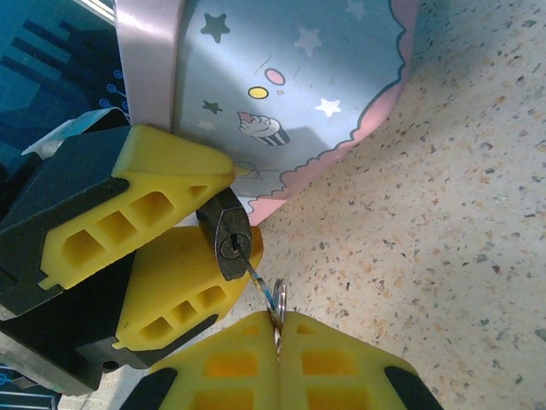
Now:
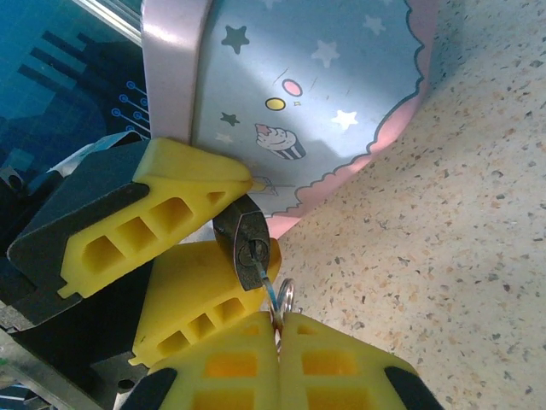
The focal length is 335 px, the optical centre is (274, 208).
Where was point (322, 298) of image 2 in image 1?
[307, 286]
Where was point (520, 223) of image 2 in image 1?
[511, 198]
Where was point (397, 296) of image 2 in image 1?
[381, 282]
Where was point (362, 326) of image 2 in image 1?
[346, 314]
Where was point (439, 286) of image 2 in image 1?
[425, 270]
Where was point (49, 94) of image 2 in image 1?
[34, 86]
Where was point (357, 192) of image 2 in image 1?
[342, 173]
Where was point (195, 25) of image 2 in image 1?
moved
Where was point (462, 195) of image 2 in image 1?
[450, 170]
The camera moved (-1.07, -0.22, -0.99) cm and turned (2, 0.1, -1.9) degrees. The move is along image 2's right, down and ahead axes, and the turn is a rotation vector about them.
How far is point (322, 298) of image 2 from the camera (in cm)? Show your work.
Same point in image 1: (307, 286)
Lens distortion: small
Corrected for the turn = (307, 286) rotated by (-2, -0.1, 1.9) degrees = (304, 299)
Shift in x = 304 - 322 = -18 px
Pixels from centre = 304 - 274 = 30 px
Depth = (focal length * move right - pixels from centre * move ahead) / shift = (335 * (-1.07) - 30 * (-0.99)) / (-18) = (-358.45 - (-29.7)) / (-18) = -328.75 / (-18) = 18.3 cm
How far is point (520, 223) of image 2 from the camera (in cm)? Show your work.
Same point in image 1: (511, 198)
Lens distortion: small
Corrected for the turn = (511, 198) rotated by (-2, -0.1, 1.9) degrees = (510, 218)
Shift in x = 510 - 520 = -10 px
Pixels from centre = 510 - 274 = 236 px
Depth = (focal length * move right - pixels from centre * move ahead) / shift = (335 * (-1.07) - 236 * (-0.99)) / (-10) = (-358.45 - (-233.64)) / (-10) = -124.81 / (-10) = 12.5 cm
